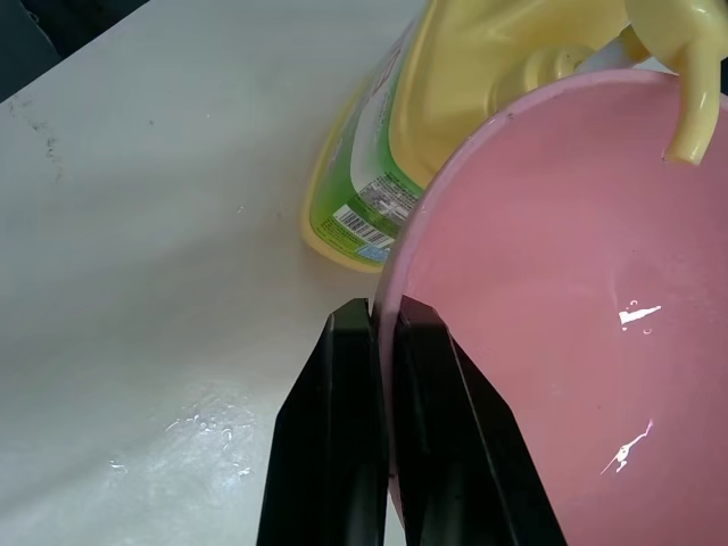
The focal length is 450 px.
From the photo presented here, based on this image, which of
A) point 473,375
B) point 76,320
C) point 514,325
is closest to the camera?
point 473,375

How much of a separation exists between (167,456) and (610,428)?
0.22m

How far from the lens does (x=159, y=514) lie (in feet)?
0.78

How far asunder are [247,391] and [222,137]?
0.16m

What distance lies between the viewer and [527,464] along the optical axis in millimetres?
60

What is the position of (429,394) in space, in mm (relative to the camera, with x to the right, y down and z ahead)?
(10, 18, 66)

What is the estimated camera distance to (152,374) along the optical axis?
250 millimetres

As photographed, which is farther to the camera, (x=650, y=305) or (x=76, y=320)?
(x=76, y=320)

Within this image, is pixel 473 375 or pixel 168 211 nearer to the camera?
pixel 473 375

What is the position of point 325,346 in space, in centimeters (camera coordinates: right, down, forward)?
(-0.5, 1.2, 7.3)

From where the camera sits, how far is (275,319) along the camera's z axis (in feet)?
0.92

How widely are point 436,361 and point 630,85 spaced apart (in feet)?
0.25

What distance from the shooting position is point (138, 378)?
24.7cm

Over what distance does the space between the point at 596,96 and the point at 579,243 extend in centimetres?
5.4

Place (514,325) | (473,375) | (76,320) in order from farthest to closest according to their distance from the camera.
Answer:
(76,320)
(514,325)
(473,375)

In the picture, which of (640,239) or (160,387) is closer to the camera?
(640,239)

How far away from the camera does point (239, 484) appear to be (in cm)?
25.5

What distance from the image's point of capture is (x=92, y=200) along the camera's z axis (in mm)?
254

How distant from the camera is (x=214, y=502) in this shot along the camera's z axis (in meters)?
0.25

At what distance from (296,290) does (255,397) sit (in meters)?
0.07

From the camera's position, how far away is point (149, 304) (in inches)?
10.07

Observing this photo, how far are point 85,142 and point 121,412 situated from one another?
155mm

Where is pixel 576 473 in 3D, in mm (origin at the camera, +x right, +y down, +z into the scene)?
(68, 63, 138)
